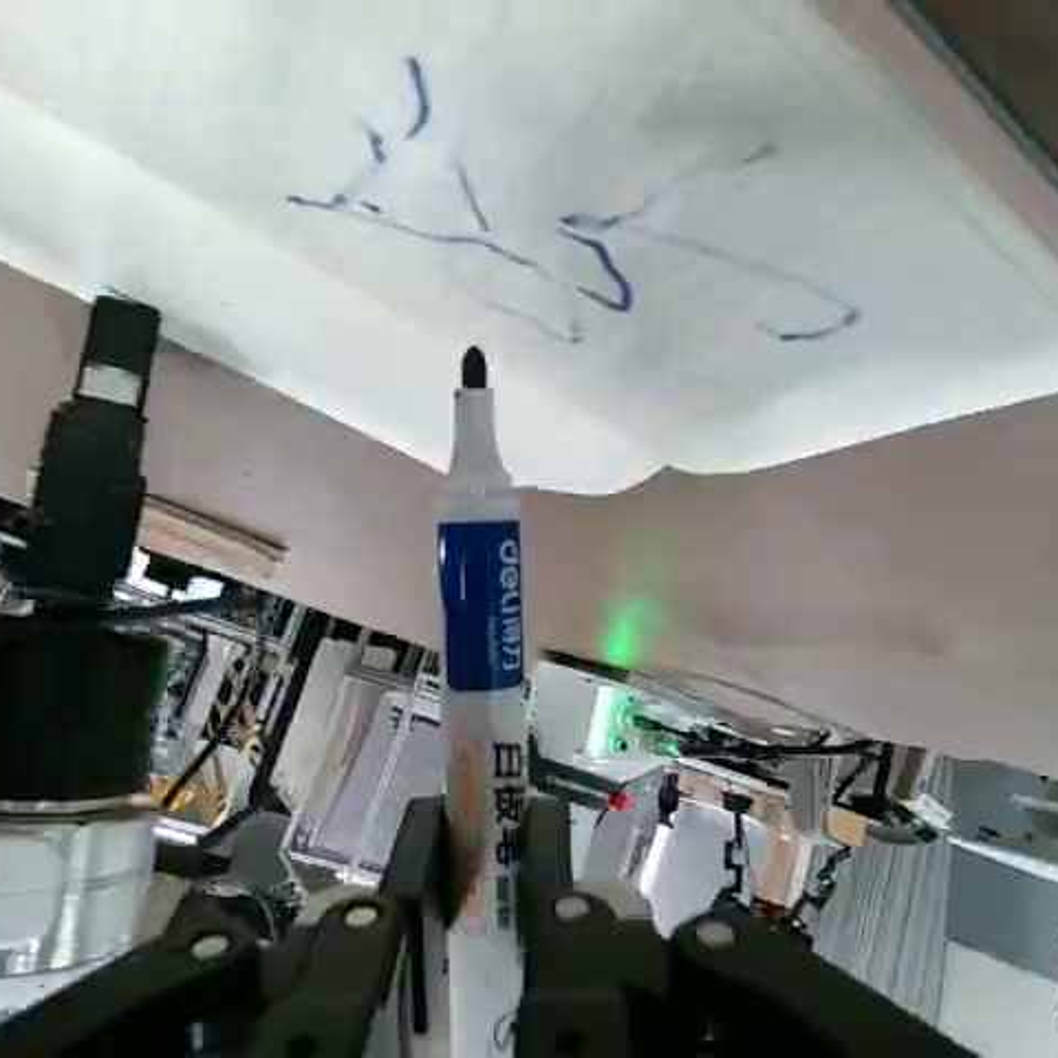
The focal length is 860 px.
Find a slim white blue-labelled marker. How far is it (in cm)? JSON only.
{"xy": [481, 549], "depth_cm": 13.2}
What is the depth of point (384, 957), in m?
0.10
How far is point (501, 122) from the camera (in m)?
0.15
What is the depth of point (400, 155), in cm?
16.6
